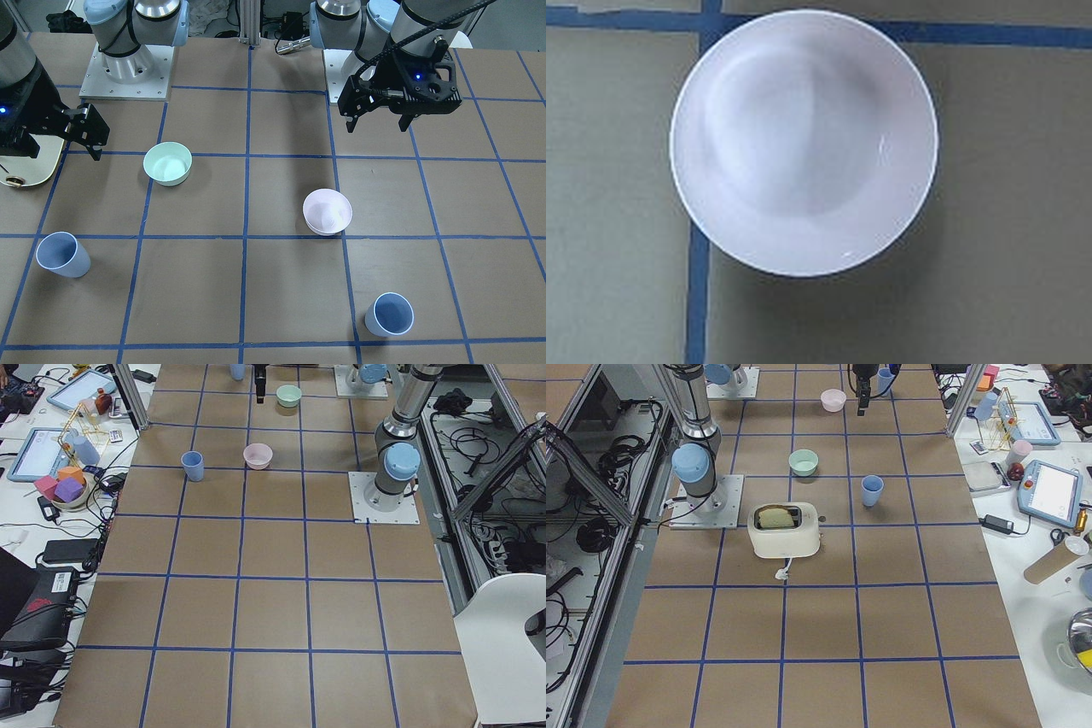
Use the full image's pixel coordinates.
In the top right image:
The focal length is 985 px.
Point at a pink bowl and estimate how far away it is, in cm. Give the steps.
Position in the image: (804, 141)
Opposite edges: (670, 143), (940, 143)
Apparent size = 940 − 670 = 270 px
Actual size ≈ 12.0 cm
Depth = focal length × actual size ÷ apparent size = 985 × 12.0 ÷ 270 = 43.8 cm
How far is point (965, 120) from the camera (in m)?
0.482
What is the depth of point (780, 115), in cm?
47.7
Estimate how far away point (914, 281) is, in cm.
49.2
